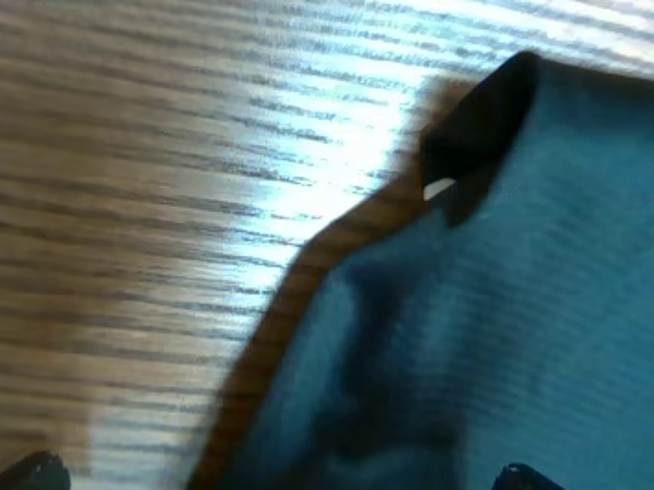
camera depth of pixel column 244, row 417 (cm): 10.6
3D dist pixel column 365, row 312 to pixel column 638, row 48 (cm): 6.9
pixel column 214, row 153 distance from viewpoint (cm): 10.1
pixel column 174, row 338 camera depth (cm): 10.2
